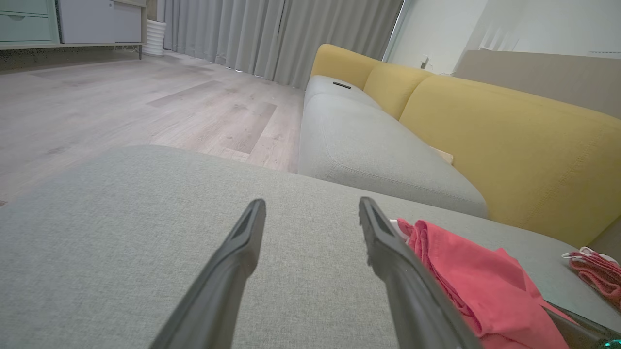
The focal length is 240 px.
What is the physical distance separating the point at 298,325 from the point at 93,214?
23.3 cm

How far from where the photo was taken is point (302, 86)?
138.57 inches

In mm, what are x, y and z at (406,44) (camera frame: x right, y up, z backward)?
(1081, 1590, -2631)

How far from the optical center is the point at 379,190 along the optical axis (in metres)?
0.64

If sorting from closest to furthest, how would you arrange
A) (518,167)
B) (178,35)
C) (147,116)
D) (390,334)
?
(390,334)
(518,167)
(147,116)
(178,35)

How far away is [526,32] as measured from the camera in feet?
4.71

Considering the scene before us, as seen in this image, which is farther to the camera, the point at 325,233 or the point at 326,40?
the point at 326,40

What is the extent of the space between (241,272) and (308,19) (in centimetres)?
378.2

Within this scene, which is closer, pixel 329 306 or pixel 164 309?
pixel 164 309

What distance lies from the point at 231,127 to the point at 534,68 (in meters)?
1.63

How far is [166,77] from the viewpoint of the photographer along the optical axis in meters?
2.05

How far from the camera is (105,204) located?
0.826 ft

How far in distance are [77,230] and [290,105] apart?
7.858ft

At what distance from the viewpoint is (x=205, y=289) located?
0.206 ft

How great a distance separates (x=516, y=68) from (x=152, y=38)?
10.724 ft

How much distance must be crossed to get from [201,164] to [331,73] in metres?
2.62

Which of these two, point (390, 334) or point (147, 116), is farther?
point (147, 116)

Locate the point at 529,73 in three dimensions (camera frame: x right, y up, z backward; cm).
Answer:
(104.3, 53.4, -108.0)

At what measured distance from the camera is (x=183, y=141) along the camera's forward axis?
1.17 m

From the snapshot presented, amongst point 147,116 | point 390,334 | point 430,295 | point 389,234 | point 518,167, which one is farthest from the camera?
point 147,116

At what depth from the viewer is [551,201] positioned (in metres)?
0.62

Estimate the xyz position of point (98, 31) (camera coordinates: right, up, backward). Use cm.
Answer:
(-164.0, 119.2, -173.8)

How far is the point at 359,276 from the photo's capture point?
251 millimetres
